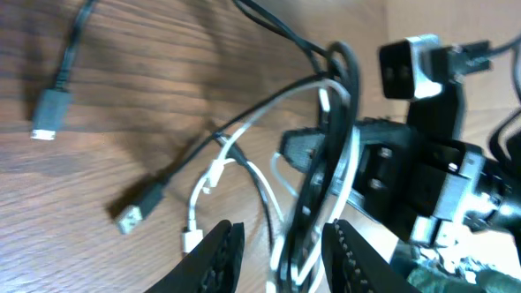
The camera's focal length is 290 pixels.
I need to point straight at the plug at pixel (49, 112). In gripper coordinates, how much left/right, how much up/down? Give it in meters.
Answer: left by 0.115 m, then up by 0.020 m
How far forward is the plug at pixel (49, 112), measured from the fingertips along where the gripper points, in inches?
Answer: 2.3 in
